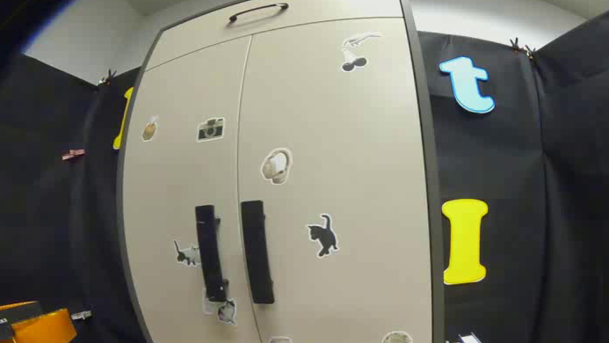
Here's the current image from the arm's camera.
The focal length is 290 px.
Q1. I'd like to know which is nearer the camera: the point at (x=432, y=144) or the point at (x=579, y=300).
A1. The closer one is the point at (x=432, y=144).

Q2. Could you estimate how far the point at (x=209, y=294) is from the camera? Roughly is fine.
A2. Its depth is about 327 millimetres.

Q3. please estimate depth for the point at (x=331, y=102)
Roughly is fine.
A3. The point at (x=331, y=102) sits about 371 millimetres away.

